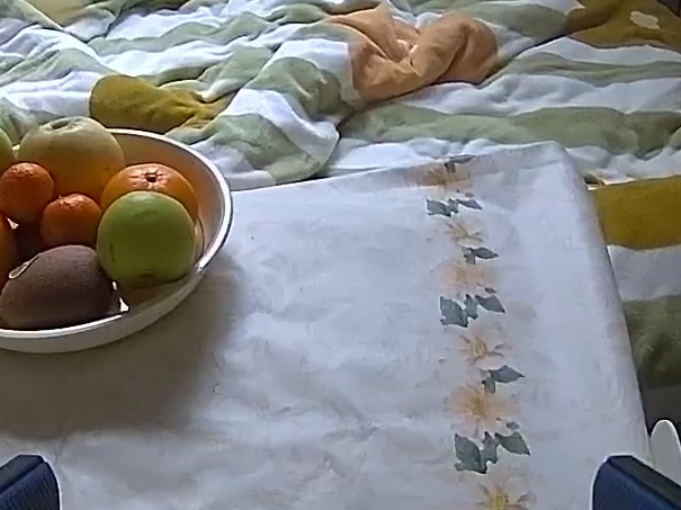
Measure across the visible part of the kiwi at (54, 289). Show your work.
Physical size ≈ 4.1 cm
Edge pixels: (47, 249), (62, 326)
Size in pixels = √((62 − 47)² + (326 − 249)²) = 78 px
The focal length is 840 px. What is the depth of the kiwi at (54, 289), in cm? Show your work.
Depth = focal length × physical size / size in pixels = 840 × 4.1 / 78 = 44.2 cm
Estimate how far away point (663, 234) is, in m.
0.659
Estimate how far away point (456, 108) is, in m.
0.983
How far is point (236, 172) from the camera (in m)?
0.781
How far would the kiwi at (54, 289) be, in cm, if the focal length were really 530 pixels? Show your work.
Depth = focal length × physical size / size in pixels = 530 × 4.1 / 78 = 27.9 cm
